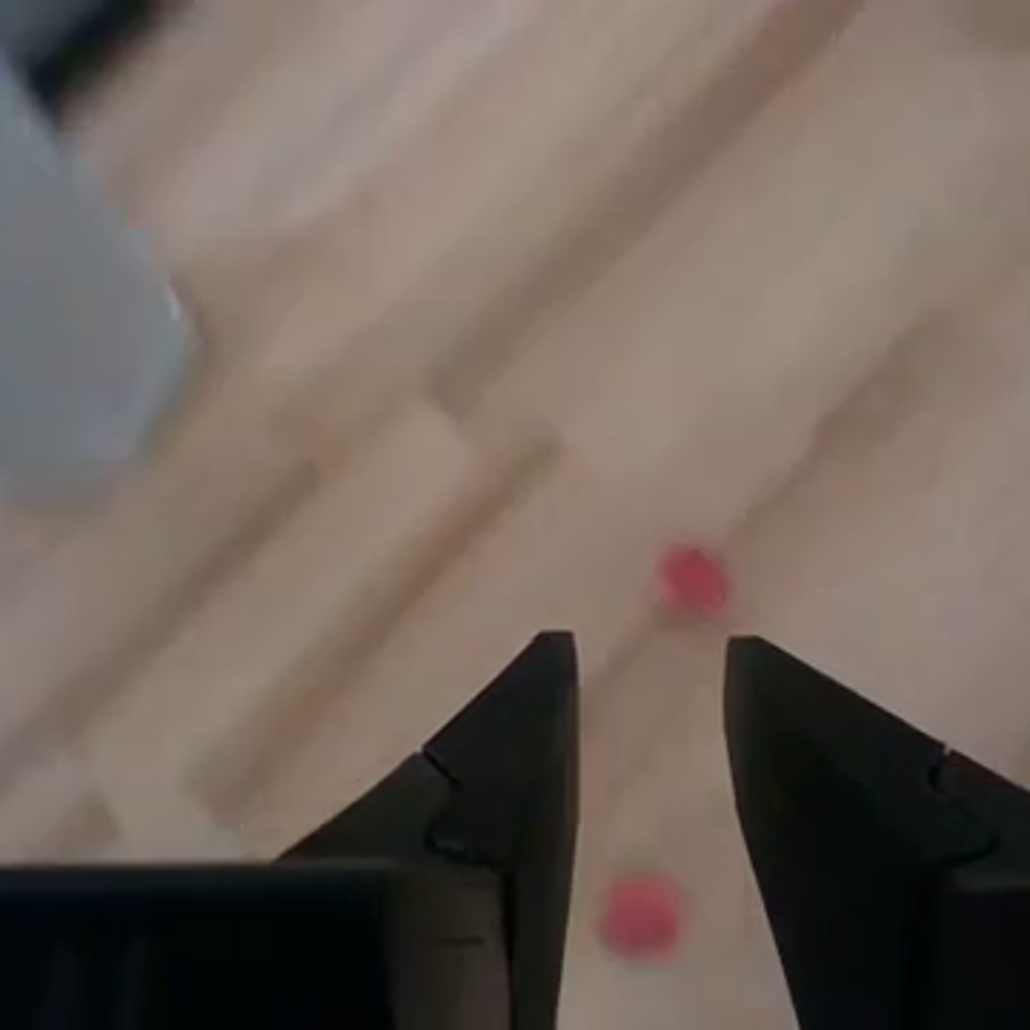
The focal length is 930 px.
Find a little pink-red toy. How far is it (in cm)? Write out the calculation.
Pixel: (690, 582)
Endpoints: (693, 545), (693, 616)
Apparent size = 616 - 545 = 71 px
Actual size ~ 2.7 cm
Depth = focal length * actual size / apparent size = 930 * 2.7 / 71 = 35.4 cm
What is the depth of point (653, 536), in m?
0.360
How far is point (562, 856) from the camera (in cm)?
9.0
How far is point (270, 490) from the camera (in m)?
0.391
